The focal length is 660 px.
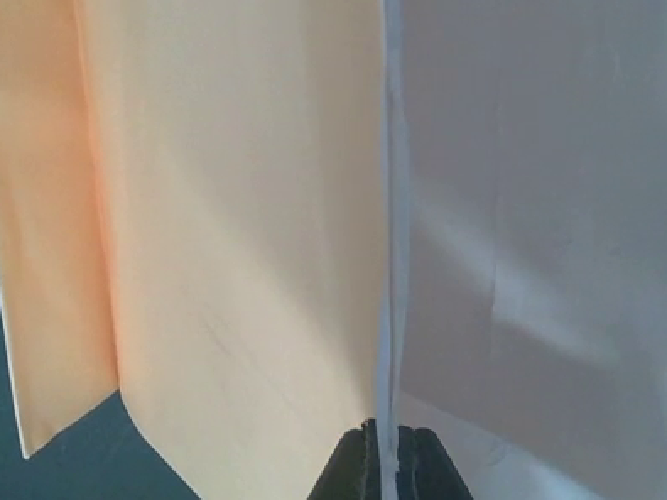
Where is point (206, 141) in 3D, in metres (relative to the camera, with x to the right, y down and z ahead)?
(-0.035, -0.030, 0.184)

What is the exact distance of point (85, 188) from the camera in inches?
8.42

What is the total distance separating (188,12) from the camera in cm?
18.0

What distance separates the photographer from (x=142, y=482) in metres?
0.334

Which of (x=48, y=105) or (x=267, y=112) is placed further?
(x=48, y=105)

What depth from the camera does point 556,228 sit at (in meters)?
0.242

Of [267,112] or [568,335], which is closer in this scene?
[267,112]

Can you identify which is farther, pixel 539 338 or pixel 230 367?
pixel 539 338

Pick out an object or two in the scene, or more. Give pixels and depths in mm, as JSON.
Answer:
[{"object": "thin paper wall", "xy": [225, 164], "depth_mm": 180}]

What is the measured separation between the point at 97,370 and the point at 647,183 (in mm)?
215

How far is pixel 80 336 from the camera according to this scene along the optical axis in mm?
223

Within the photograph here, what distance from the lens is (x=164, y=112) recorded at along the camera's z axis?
193 millimetres

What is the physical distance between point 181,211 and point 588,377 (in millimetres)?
166

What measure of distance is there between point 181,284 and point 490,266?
0.109m

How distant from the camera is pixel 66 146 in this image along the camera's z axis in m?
0.208

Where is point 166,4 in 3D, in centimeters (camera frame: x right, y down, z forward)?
(-4.6, -6.8, 18.4)

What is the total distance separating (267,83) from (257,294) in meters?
0.054

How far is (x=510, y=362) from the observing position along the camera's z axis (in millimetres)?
241
